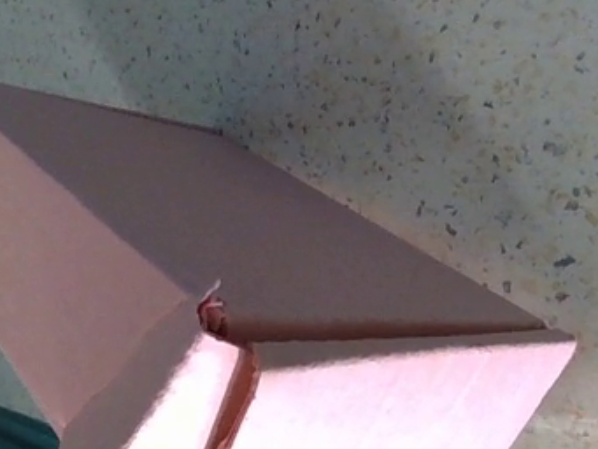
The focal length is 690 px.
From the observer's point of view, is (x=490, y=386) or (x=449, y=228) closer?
(x=490, y=386)

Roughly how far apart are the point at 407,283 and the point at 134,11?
7.56 inches

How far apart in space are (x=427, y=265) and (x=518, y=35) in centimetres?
6.2

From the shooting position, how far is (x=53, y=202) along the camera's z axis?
0.136 metres

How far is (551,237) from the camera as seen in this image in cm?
17.4

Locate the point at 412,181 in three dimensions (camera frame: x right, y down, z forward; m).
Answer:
(0.034, -0.012, 0.203)

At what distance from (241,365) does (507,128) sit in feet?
0.367

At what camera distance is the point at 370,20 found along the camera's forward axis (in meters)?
0.206

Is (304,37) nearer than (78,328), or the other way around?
(78,328)

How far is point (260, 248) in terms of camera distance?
0.459 feet

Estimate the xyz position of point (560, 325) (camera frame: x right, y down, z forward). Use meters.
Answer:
(0.068, 0.026, 0.176)

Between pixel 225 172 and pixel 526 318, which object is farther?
pixel 225 172

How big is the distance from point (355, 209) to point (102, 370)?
0.119m

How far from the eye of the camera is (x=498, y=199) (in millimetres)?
184

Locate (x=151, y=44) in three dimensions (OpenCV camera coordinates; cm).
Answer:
(-6.0, -7.3, 28.5)

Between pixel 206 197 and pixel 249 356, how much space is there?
0.072 m

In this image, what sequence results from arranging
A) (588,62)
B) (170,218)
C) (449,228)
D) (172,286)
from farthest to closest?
(449,228), (588,62), (170,218), (172,286)

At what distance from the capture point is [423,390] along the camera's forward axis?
128 mm

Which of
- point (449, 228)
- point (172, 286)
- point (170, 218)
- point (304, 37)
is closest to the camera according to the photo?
point (172, 286)

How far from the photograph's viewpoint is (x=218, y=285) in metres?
0.111

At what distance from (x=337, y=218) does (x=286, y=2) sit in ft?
0.263

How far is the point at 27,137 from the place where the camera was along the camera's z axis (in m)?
0.157

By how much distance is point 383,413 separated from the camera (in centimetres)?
12.2
